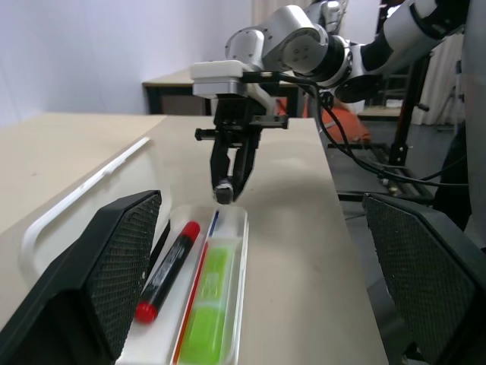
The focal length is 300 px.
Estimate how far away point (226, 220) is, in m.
0.343
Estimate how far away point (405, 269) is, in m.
0.077
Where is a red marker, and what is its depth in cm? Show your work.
Position in the image: (168, 265)
Edge pixels: (158, 267), (176, 276)
Span in pixels = √((176 − 158)² + (276 − 267)²) = 20 px
Actual span ≈ 1.8 cm
Distance from the camera = focal length × actual span / span in pixels = 300 × 1.8 / 20 = 27.0 cm
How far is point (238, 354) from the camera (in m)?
0.198
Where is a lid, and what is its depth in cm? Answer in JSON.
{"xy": [83, 191], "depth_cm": 18.3}
